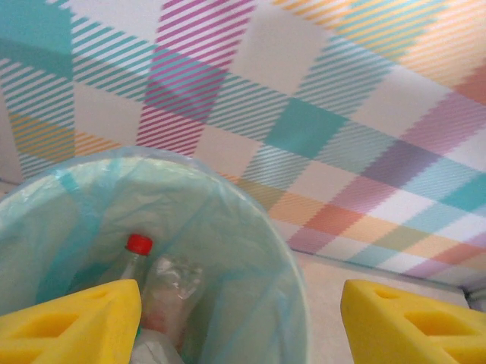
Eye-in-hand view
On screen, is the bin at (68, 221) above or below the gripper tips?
above
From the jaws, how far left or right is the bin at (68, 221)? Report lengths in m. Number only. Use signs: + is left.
0.169
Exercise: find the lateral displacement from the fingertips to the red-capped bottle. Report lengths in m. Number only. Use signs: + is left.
0.135
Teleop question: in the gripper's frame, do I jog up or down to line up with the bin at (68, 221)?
down
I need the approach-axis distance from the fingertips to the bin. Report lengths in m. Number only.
0.180
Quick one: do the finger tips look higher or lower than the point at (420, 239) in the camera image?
lower
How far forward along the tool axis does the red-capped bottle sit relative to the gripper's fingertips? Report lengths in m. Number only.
0.221
